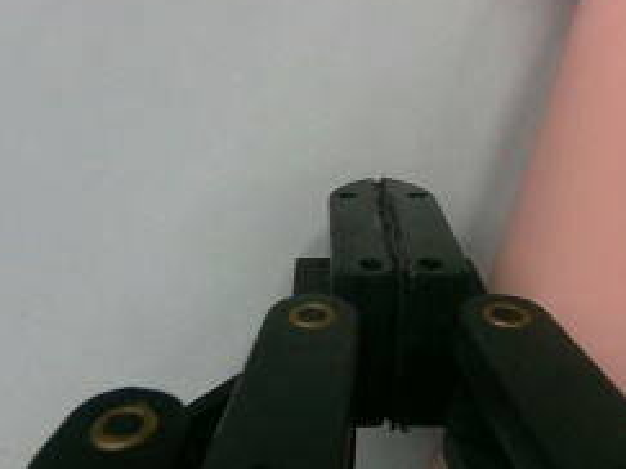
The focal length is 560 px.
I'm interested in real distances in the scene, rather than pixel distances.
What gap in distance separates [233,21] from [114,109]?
0.037 m

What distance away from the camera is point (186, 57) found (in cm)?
14.4

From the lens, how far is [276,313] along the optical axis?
0.249 feet

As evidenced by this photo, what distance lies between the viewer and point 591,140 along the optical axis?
86 mm

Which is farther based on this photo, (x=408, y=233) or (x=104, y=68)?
(x=104, y=68)

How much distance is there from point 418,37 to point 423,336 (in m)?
0.077

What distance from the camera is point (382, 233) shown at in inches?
3.53

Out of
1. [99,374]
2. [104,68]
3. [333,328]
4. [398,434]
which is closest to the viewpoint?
[333,328]

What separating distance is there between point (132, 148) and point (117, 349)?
0.160 ft

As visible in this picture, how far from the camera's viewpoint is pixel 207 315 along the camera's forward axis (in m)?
0.116

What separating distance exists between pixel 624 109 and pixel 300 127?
0.066 metres

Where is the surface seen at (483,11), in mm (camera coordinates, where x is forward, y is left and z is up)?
(126, -39, 50)

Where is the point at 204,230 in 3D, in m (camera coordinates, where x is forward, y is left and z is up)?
(0.124, 0.024, 0.001)

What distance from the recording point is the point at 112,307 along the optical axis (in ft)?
0.403

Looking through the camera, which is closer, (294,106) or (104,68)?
(294,106)

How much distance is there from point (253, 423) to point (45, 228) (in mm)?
100

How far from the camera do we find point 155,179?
13.2 centimetres

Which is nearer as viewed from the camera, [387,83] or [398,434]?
[398,434]

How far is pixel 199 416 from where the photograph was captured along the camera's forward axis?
0.067m

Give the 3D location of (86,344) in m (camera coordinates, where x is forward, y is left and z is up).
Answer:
(0.121, 0.049, -0.024)

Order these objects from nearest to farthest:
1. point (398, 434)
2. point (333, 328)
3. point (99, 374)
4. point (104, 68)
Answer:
1. point (333, 328)
2. point (398, 434)
3. point (99, 374)
4. point (104, 68)

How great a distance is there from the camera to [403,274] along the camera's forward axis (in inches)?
3.16

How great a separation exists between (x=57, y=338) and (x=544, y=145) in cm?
10.6
